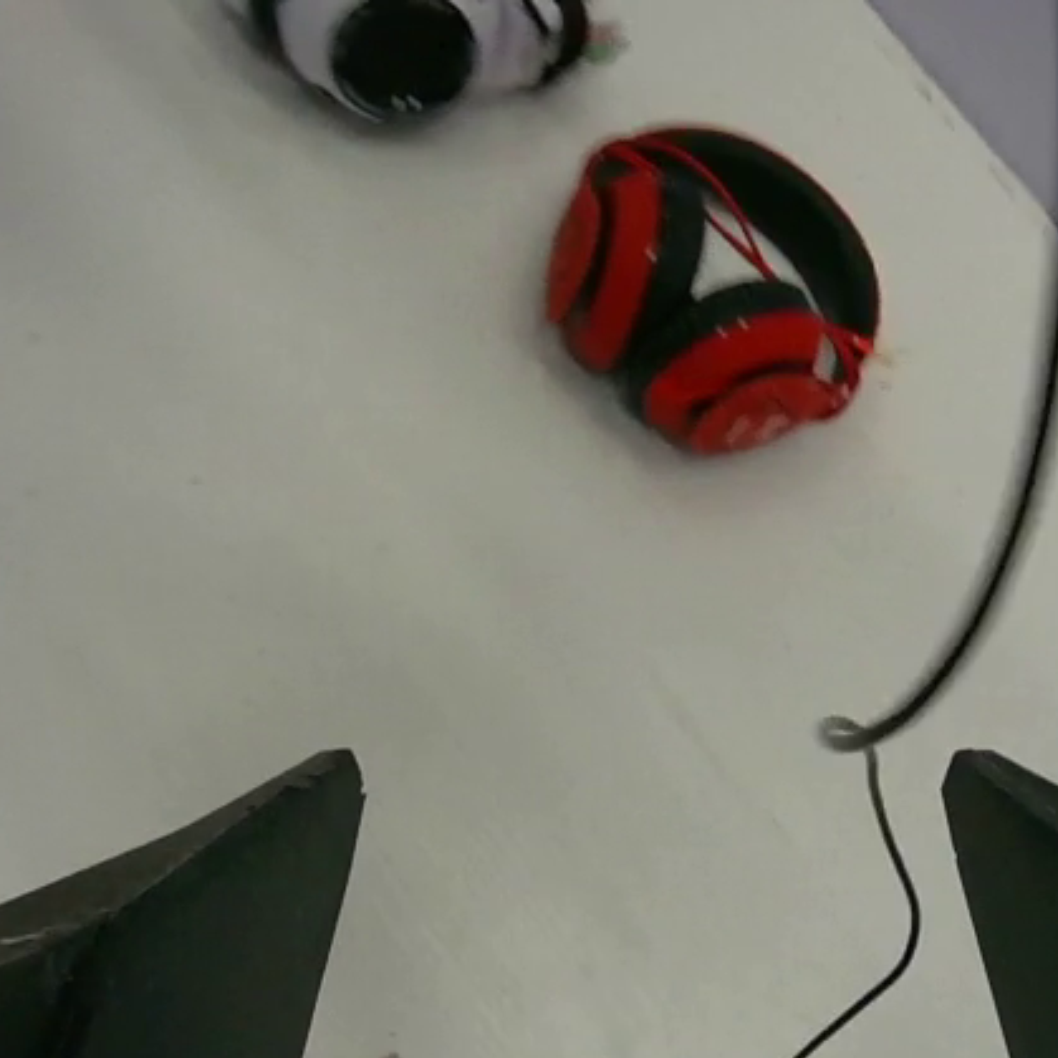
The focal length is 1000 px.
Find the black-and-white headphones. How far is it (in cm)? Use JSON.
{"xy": [395, 61], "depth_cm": 43.5}
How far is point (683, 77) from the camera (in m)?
0.566
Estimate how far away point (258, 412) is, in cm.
41.3
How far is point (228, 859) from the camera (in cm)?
10.5
